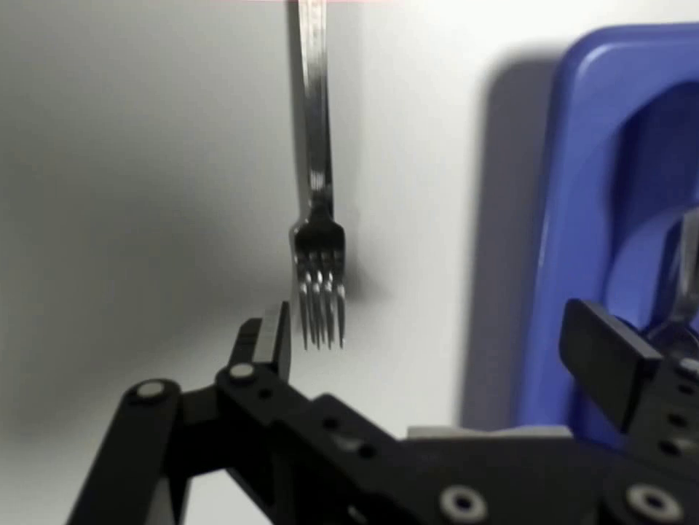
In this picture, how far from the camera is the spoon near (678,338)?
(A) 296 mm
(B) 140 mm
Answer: (A)
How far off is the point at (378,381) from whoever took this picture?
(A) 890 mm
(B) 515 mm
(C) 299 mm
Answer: (C)
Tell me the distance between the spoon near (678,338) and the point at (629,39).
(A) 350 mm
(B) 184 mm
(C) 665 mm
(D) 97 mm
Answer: (B)
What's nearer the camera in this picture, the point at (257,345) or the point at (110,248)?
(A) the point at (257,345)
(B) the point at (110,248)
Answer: (A)
